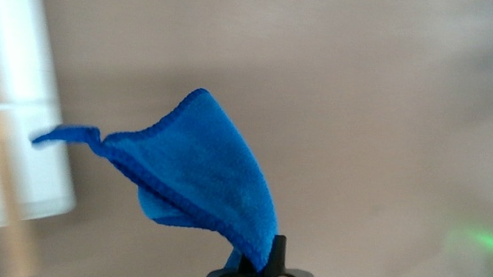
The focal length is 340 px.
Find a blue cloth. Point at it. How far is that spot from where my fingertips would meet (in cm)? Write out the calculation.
Where the fingertips would meet: at (264, 268), depth: about 16.4 cm
Blue cloth: at (199, 175), depth: about 16.2 cm
Ahead = object depth - fingertip depth = 16.2 - 16.4 = -0.2 cm
Right of the fingertips: about -3.0 cm
Down from the fingertips: about -4.5 cm
Total distance = sqrt(ahead^2 + right^2 + down^2) = sqrt((-0.2)^2 + (-3.0)^2 + (-4.5)^2) = 5.4 cm
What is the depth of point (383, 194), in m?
0.619
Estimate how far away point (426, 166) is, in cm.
67.7
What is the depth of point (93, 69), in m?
0.326
